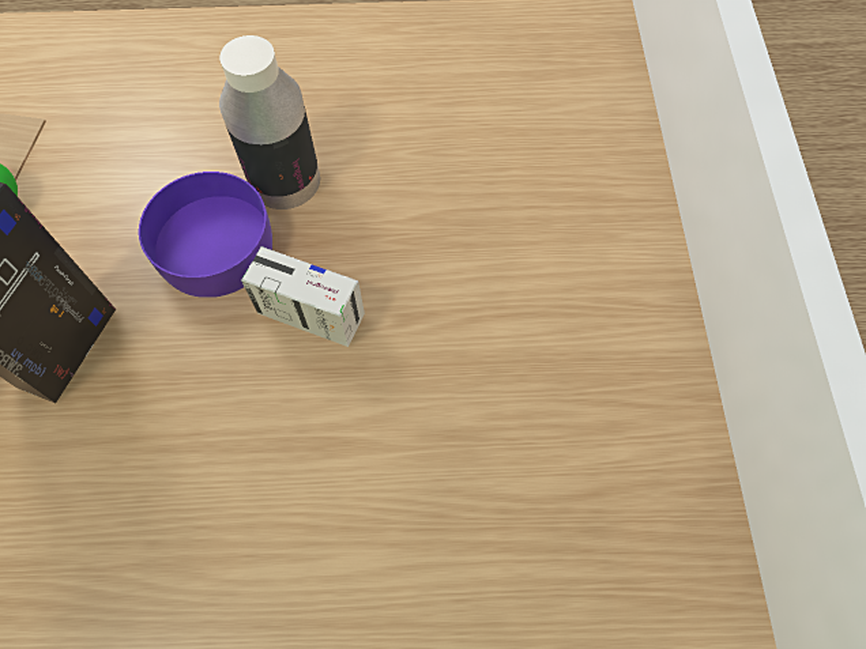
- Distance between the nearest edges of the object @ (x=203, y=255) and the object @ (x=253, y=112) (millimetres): 4
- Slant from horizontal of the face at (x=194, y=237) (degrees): 0
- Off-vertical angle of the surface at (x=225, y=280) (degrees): 2
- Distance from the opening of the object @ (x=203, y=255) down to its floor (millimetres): 25
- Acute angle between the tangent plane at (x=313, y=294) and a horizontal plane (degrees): 0
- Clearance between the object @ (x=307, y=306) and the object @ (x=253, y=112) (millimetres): 56
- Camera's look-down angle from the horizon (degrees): 64
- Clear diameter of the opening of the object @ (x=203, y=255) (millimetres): 77
